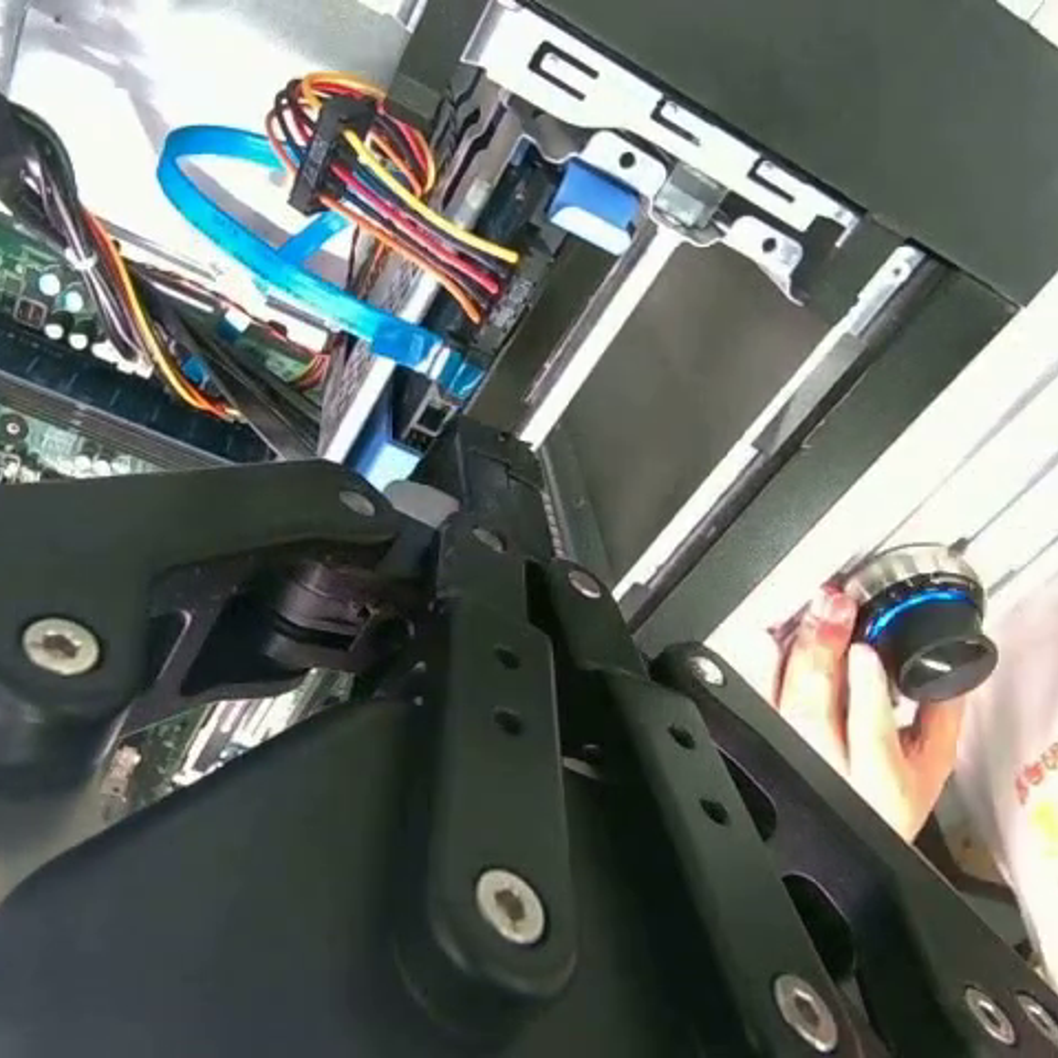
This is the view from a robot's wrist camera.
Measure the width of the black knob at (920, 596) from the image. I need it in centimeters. Something like 6.1 centimeters.
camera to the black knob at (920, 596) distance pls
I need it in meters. Around 0.419 meters.
